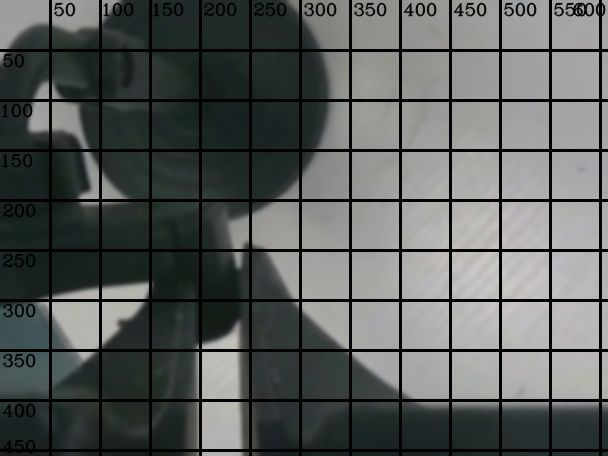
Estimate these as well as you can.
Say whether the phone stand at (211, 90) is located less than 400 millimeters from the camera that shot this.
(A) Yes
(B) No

(A)

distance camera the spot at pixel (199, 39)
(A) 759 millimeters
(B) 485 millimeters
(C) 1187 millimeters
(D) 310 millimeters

(D)

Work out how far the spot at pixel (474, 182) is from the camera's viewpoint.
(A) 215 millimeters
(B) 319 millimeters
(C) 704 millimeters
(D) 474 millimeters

(B)

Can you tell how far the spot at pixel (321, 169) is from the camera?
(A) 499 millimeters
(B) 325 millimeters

(B)

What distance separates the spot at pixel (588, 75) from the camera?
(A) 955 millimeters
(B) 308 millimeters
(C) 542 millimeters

(B)

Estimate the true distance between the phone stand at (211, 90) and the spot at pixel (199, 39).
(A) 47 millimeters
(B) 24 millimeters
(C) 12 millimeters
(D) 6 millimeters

(B)

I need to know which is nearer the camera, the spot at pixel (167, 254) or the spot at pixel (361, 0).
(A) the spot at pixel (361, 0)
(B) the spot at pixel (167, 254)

(B)

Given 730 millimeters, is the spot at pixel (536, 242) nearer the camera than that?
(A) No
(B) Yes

(B)

